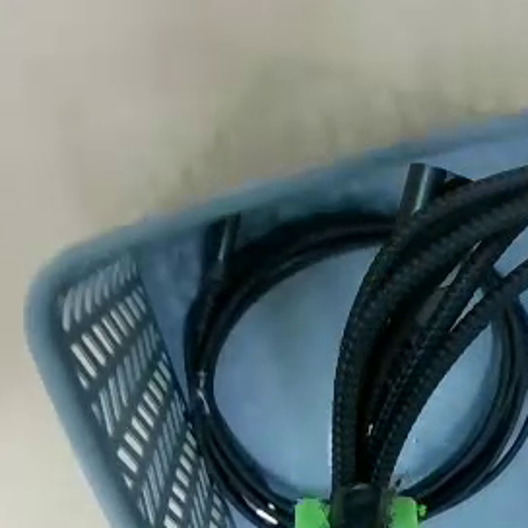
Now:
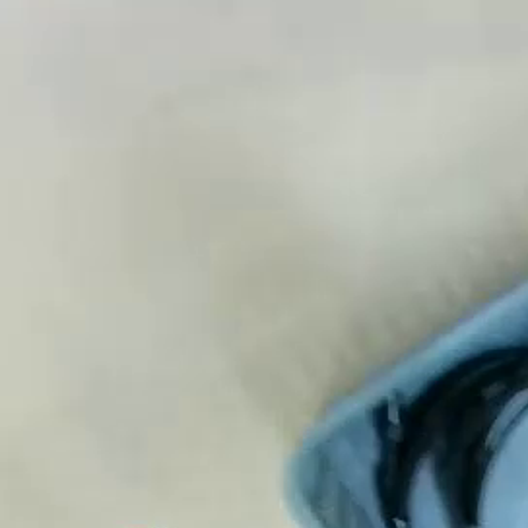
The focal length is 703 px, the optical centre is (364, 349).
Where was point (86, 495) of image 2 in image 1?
out of view
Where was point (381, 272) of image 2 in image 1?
[260, 87]
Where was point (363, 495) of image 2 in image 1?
[171, 332]
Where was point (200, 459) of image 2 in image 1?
[8, 247]
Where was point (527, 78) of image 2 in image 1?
out of view
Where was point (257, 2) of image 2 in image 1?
out of view
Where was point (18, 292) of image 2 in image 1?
out of view
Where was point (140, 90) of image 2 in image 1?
out of view
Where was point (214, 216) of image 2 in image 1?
out of view
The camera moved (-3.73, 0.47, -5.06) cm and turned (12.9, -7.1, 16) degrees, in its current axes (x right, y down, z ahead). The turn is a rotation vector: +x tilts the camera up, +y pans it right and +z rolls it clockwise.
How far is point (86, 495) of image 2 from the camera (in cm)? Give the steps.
In image 1: out of view, so can't triangulate
Depth ≈ 35.3 cm
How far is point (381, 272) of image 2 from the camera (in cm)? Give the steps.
In image 1: (260, 87)
Lens distortion: too large to triangulate
Depth ≈ 36.2 cm
